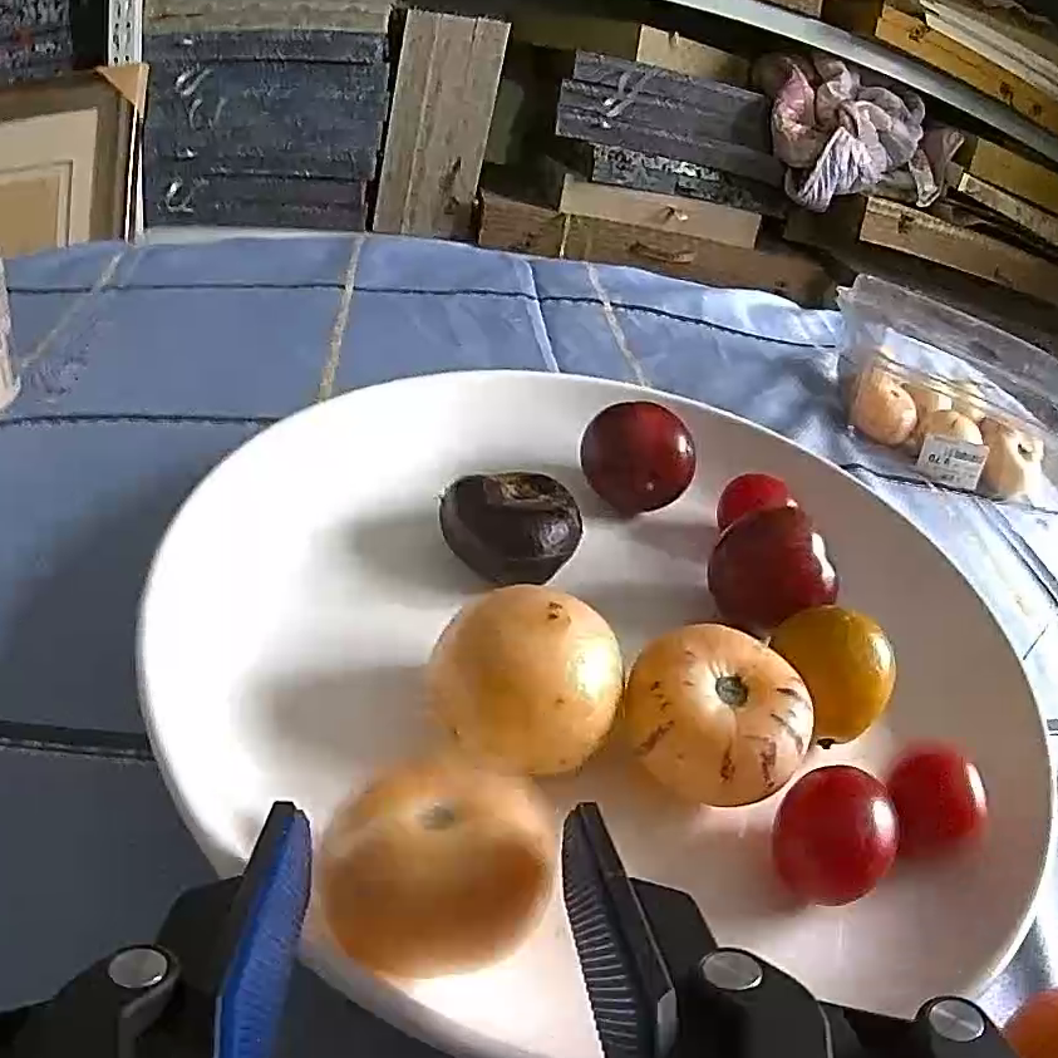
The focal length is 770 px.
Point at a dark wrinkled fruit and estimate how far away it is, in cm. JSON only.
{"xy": [513, 529], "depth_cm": 22.2}
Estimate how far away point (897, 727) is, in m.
0.21
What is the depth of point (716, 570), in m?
0.22
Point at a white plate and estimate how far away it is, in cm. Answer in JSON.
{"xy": [305, 580], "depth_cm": 22.0}
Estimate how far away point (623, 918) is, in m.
0.09
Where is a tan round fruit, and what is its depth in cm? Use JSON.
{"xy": [717, 716], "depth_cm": 16.4}
